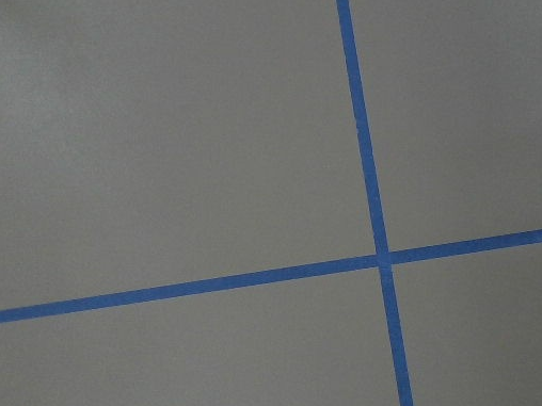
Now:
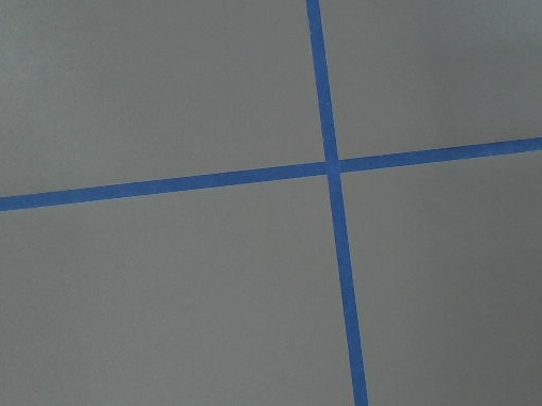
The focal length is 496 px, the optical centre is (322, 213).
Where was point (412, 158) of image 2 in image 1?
[462, 247]
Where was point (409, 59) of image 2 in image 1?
[454, 150]
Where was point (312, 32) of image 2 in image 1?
[359, 130]
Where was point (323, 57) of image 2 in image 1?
[371, 153]
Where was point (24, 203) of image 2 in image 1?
[101, 302]
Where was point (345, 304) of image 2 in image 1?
[401, 393]
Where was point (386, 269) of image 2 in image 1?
[441, 358]
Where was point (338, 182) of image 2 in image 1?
[390, 274]
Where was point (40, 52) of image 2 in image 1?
[111, 163]
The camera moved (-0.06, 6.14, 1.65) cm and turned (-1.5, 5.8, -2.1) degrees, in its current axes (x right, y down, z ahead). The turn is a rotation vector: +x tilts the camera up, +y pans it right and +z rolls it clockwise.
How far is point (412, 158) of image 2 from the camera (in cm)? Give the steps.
Match in image 1: (462, 247)
Lens distortion: small
Without the rotation = (462, 247) rotated by (1.5, -5.8, 2.1) degrees = (408, 237)
Shift in y = 237 − 158 = 79 px
Pixels from centre = 237 − 213 = 24 px
Depth = (focal length × move down − pixels from centre × move ahead) / shift = (496 × 6.14 − 24 × 1.65) / 79 = (3045.44 − 39.6) / 79 = 3005.84 / 79 = 38.0 cm
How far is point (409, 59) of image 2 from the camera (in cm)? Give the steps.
Match in image 1: (454, 150)
Lens distortion: small
Without the rotation = (454, 150) rotated by (1.5, -5.8, 2.1) degrees = (404, 142)
Shift in y = 142 − 59 = 83 px
Pixels from centre = 142 − 213 = -71 px
Depth = (focal length × move down − pixels from centre × move ahead) / shift = (496 × 6.14 − (-71) × 1.65) / 83 = (3045.44 − (-117.15)) / 83 = 3162.59 / 83 = 38.1 cm
